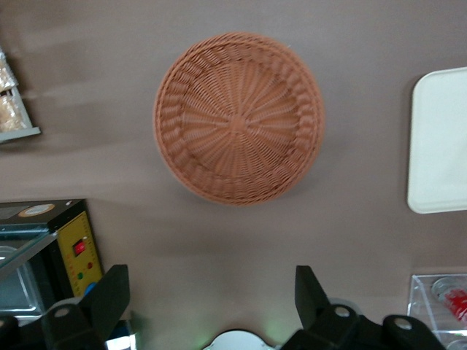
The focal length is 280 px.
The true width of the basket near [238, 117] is 0.291 m.
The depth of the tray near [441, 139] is 0.520 m.
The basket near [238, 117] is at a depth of 0.521 m.
